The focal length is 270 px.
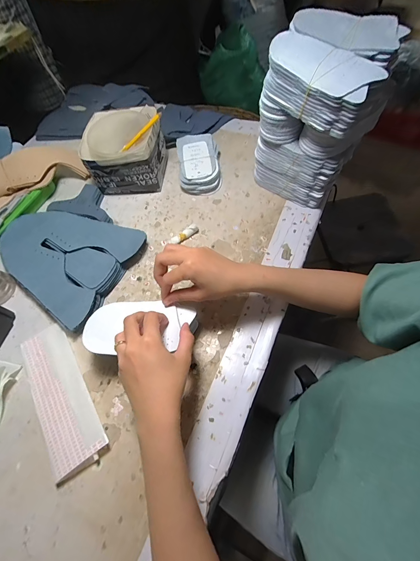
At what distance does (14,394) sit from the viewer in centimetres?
40.3

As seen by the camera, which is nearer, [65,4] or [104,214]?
[104,214]

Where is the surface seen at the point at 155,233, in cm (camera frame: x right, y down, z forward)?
(-10.4, -9.1, 52.0)

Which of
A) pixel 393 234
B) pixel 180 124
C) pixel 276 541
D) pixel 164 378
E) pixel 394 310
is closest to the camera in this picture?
pixel 164 378

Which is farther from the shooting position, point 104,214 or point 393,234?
point 393,234

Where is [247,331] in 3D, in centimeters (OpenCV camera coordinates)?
(5.7, 7.7, 41.6)

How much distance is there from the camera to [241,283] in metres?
0.35

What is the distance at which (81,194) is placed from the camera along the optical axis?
0.54 metres

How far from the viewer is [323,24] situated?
36.8 centimetres

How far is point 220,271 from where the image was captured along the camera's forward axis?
0.35 m

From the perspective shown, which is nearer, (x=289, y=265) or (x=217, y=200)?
(x=289, y=265)

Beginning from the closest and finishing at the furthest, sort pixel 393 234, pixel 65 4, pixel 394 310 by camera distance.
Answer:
pixel 394 310, pixel 393 234, pixel 65 4

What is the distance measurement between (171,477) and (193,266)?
0.721 ft

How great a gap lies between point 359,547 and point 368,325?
0.839ft

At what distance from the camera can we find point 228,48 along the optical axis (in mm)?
1591

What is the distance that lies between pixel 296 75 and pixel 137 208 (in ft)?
1.15

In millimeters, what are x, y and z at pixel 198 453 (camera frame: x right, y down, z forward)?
(-14, 220, 350)

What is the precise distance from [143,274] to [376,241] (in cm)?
74.5

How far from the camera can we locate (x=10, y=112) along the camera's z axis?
1003 millimetres

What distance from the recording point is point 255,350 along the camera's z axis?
1.319ft

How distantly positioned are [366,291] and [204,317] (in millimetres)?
238

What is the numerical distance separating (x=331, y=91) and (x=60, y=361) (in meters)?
0.51

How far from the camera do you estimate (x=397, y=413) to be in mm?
227
